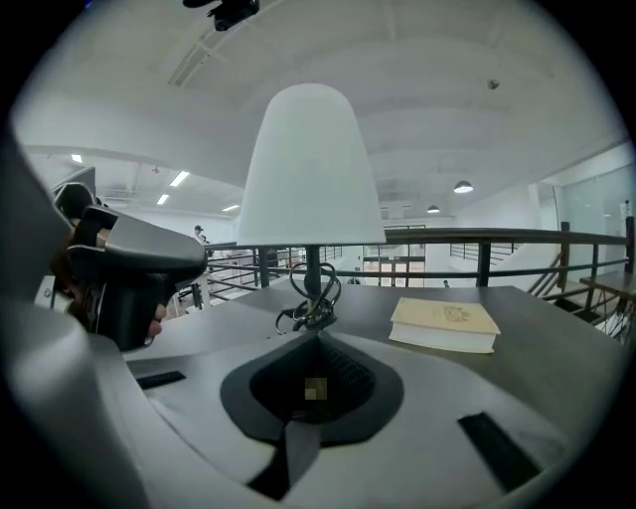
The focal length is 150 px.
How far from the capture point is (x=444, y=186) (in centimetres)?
420.1

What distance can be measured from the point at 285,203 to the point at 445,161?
5.441 metres

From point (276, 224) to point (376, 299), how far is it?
53.9cm

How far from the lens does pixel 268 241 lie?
11.2 cm

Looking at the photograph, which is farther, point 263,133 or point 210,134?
point 210,134

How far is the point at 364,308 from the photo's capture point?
1.543 ft

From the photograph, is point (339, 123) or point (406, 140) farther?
point (406, 140)

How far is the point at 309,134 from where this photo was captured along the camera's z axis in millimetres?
115

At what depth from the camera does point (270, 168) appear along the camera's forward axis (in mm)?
119

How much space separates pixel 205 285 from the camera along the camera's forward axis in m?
1.165

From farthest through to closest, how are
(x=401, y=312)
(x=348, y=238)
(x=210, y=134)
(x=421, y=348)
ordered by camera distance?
1. (x=210, y=134)
2. (x=401, y=312)
3. (x=421, y=348)
4. (x=348, y=238)

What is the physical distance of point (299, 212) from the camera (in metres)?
0.110

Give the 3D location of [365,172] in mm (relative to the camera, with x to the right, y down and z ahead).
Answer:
(40, -69, 115)

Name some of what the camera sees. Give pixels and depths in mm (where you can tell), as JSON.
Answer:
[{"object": "thin cream book", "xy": [443, 323], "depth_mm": 236}, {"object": "thin dark stem", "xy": [312, 261]}]

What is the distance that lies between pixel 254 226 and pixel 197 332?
15.36 inches

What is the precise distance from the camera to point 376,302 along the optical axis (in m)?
0.515

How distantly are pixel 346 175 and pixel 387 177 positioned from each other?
17.418 feet

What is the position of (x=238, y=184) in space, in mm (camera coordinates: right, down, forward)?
(-1419, -1264, 2382)
